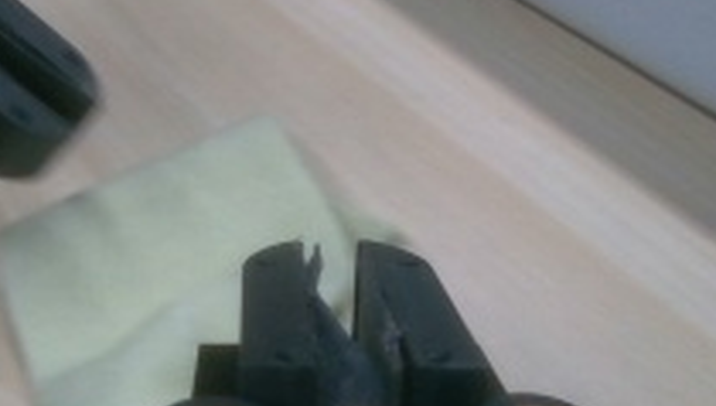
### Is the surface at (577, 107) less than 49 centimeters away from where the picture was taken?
yes

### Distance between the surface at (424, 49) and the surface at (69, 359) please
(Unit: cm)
Around 14 centimeters, point to point.

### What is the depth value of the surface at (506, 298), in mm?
185 millimeters from the camera.

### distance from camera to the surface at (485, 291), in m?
It's 0.19 meters away.

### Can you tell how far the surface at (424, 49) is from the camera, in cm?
Depth: 24 centimeters.

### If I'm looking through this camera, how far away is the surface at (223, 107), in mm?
Approximately 234 millimeters.

